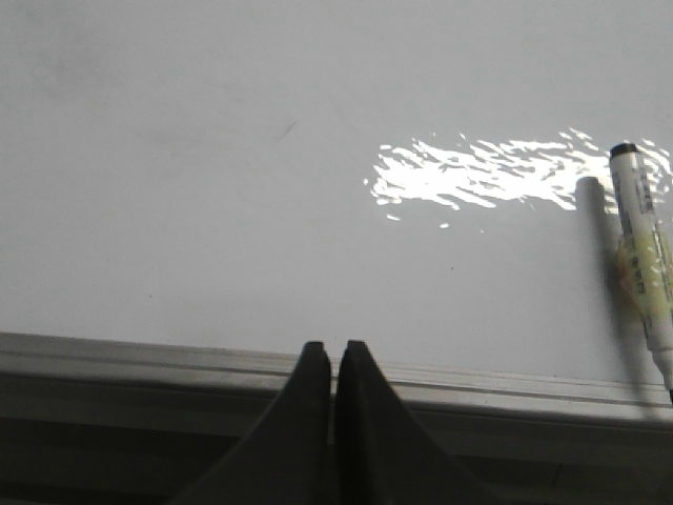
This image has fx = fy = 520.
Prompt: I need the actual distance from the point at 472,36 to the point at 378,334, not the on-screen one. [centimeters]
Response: 19.8

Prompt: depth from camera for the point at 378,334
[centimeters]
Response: 27.7

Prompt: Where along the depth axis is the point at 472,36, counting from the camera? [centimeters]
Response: 33.3

